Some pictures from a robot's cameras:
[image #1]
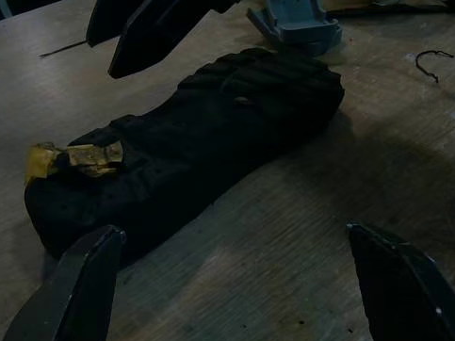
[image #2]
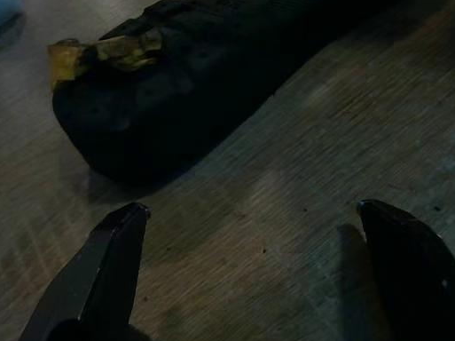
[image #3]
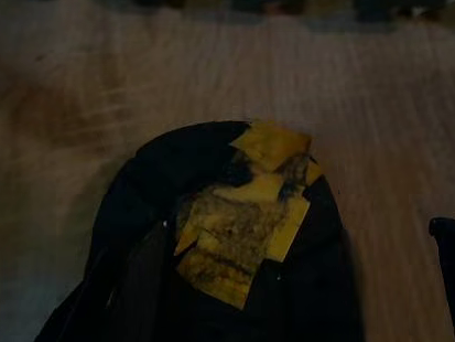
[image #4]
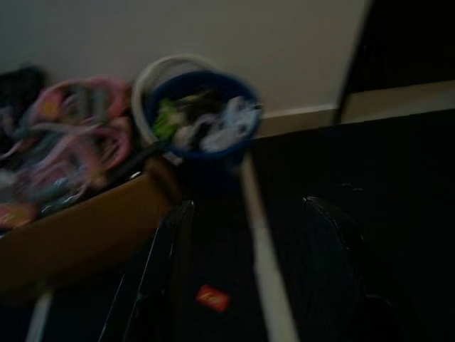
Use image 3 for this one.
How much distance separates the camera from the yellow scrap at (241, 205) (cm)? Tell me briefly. The yellow scrap at (241, 205) sits 12.1 centimetres from the camera.
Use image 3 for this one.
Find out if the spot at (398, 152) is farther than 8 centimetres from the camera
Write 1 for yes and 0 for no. 1
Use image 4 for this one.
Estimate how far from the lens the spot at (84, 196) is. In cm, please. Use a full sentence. The spot at (84, 196) appears at a camera distance of 59.3 centimetres.
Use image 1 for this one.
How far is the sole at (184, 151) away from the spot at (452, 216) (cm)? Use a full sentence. In the real scene, the sole at (184, 151) and the spot at (452, 216) are separated by 13.9 centimetres, point to point.
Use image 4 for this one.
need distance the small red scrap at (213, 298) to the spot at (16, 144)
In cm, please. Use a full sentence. The 3D distance between the small red scrap at (213, 298) and the spot at (16, 144) comes to 58.9 centimetres.
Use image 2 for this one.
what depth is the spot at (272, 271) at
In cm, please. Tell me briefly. The spot at (272, 271) sits 11.9 centimetres from the camera.
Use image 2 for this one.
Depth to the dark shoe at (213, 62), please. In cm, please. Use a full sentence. The dark shoe at (213, 62) is at a depth of 14.6 centimetres.
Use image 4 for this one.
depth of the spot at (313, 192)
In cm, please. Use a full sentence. The range from the camera to the spot at (313, 192) is 91.8 centimetres.
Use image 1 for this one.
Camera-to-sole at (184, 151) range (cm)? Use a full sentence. The estimated depth of the sole at (184, 151) from the camera is 20.0 centimetres.
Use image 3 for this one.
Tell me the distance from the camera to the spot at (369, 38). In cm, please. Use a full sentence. The range from the camera to the spot at (369, 38) is 17.0 centimetres.
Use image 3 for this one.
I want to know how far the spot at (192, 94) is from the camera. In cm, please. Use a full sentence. The estimated depth of the spot at (192, 94) from the camera is 17.0 centimetres.
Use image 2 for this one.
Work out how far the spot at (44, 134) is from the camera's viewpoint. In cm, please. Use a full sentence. The spot at (44, 134) lies at roughly 20.0 centimetres from the camera.
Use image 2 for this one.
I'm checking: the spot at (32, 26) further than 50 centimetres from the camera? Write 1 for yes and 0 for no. 0
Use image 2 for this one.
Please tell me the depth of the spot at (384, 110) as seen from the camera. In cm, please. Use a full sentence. Relative to the camera, the spot at (384, 110) sits at a depth of 14.3 centimetres.
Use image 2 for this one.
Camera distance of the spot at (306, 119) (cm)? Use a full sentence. In camera coordinates, the spot at (306, 119) has a depth of 15.2 centimetres.
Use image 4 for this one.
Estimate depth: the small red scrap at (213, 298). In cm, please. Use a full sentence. The small red scrap at (213, 298) lies at roughly 76.1 centimetres from the camera.
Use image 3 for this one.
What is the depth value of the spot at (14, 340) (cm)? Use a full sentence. From where the picture was taken, the spot at (14, 340) is about 13.6 centimetres away.
